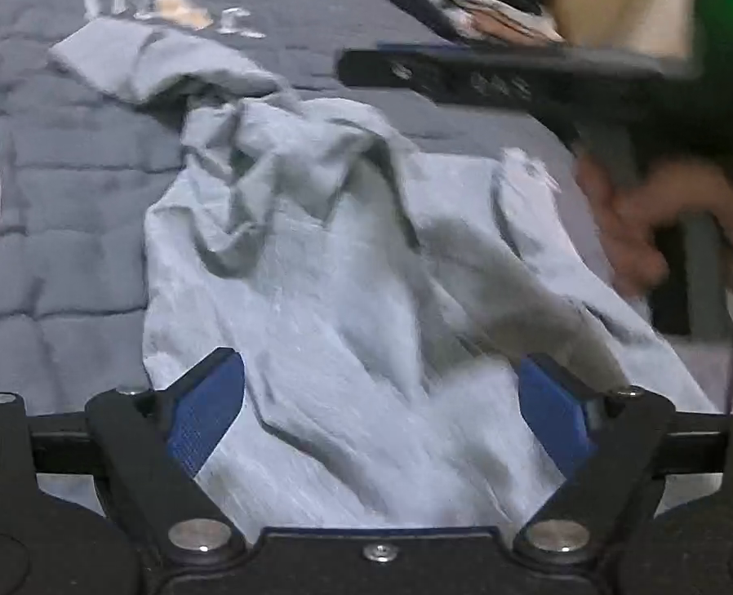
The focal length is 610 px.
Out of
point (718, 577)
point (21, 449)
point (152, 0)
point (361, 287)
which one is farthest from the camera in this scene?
point (152, 0)

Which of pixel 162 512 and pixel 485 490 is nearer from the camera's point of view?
pixel 162 512

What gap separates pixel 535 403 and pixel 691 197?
143 millimetres

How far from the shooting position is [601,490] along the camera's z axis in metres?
0.073

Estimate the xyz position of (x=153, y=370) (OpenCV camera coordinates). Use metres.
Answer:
(-0.087, 0.032, 0.241)

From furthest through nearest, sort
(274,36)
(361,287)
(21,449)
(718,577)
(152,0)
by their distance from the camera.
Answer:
(274,36) > (152,0) > (361,287) > (21,449) > (718,577)

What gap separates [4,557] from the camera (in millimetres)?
54

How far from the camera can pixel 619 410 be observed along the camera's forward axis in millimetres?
98

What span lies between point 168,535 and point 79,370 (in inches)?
7.56

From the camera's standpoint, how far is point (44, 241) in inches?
10.48

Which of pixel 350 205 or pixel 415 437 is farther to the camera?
pixel 350 205

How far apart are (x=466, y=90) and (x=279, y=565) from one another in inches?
7.66

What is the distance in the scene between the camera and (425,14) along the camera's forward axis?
952 millimetres

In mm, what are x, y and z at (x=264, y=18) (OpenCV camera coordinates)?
(-115, -304, 615)

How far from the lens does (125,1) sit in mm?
482

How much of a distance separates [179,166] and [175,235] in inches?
3.53

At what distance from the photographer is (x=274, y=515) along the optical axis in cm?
21.8

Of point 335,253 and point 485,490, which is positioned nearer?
point 485,490

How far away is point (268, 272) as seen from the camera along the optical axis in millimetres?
303

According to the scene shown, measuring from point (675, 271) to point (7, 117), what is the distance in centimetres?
37.0

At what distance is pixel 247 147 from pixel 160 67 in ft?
0.389

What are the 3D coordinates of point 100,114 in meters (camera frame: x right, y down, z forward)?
(-0.174, -0.114, 0.357)

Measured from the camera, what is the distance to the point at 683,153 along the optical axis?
215 millimetres
